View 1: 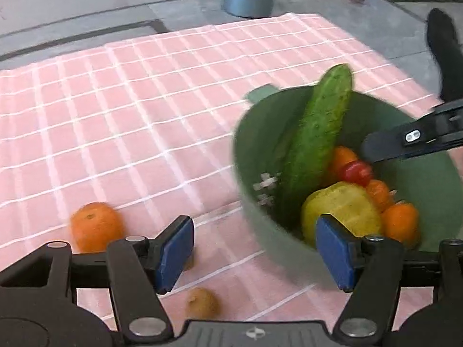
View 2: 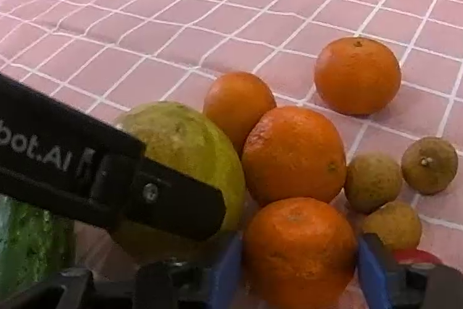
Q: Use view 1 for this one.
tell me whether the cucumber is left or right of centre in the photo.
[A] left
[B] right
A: [B] right
